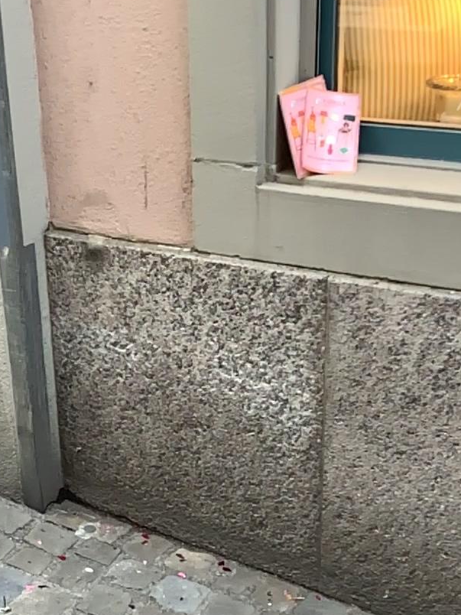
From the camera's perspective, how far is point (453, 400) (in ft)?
7.04

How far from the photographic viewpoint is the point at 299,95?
2148mm

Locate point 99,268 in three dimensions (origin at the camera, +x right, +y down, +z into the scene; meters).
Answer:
(-0.26, -0.08, 2.42)

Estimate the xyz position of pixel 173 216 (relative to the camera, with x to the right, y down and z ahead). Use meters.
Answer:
(-0.11, -0.17, 2.31)

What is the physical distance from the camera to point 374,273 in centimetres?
214

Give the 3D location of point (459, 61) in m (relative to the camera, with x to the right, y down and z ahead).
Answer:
(0.42, -0.45, 2.32)

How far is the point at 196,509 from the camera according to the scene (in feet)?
8.15

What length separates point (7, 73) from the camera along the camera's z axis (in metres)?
2.25

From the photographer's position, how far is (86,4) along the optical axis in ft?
7.34

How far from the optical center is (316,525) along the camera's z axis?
2.36 m

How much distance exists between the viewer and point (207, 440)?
2.42 metres

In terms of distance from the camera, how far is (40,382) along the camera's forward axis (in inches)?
99.8
